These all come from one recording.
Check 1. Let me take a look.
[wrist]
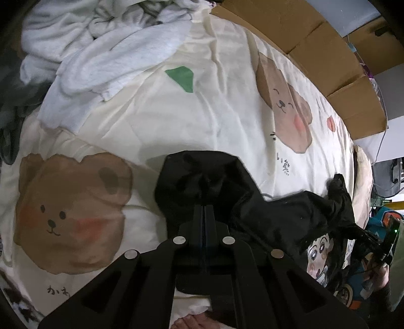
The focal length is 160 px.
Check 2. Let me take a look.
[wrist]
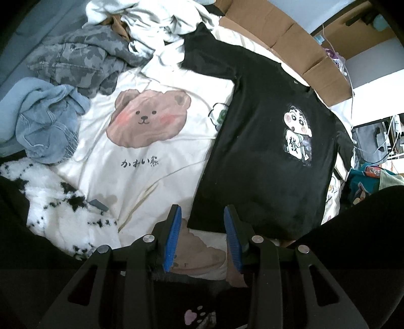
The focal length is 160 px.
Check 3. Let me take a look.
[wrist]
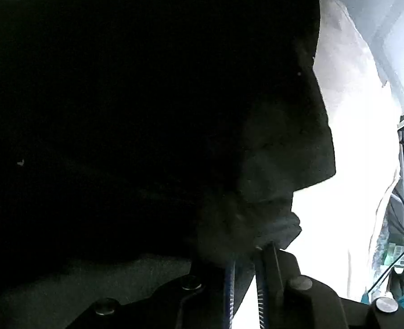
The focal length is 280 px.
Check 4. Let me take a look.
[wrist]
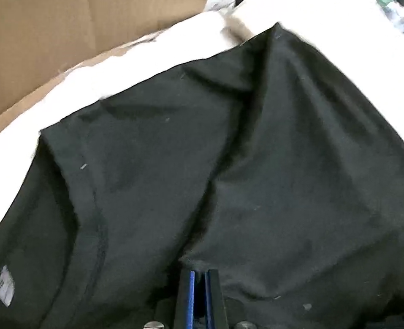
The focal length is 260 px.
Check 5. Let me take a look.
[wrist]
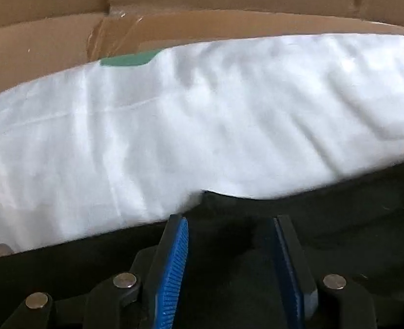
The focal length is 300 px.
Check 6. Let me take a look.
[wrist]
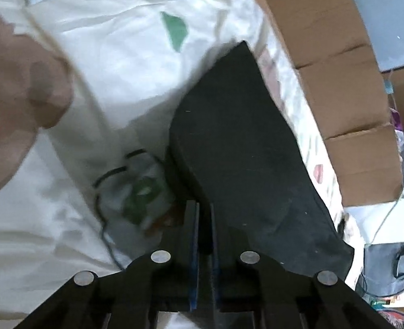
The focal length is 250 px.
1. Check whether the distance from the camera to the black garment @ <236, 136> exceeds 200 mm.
Yes.
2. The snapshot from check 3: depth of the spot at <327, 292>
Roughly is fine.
Approximately 68 mm.
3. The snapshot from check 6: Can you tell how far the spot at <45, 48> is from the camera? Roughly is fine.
Approximately 155 mm.
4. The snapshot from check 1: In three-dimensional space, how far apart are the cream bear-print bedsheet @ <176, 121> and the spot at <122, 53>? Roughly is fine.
Approximately 115 mm.
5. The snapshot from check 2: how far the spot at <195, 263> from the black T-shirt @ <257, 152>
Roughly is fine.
Approximately 331 mm.
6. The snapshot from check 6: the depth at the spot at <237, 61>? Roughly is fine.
Approximately 326 mm.
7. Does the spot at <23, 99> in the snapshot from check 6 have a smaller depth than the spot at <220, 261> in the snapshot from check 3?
No.
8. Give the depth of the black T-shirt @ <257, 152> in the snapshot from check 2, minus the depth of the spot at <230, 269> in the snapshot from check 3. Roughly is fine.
311 mm.
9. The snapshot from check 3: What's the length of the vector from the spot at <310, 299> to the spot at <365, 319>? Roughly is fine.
Approximately 18 mm.
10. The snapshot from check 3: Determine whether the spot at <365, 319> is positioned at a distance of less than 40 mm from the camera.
No.
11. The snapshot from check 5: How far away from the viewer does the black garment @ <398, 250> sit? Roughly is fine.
Approximately 123 mm.
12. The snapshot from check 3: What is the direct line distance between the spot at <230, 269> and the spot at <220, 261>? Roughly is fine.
Approximately 5 mm.
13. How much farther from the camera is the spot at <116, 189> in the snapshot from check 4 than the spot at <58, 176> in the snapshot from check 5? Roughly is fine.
31 mm.
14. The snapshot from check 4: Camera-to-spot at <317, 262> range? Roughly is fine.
Approximately 161 mm.
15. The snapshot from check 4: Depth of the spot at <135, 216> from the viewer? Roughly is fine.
Approximately 154 mm.
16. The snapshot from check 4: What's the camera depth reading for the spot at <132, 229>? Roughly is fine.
Approximately 150 mm.
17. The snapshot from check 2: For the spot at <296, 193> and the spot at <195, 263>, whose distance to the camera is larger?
The spot at <296, 193>.
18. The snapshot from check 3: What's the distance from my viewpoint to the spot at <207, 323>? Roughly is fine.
Approximately 69 mm.
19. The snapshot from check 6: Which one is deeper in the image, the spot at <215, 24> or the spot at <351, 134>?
The spot at <351, 134>.
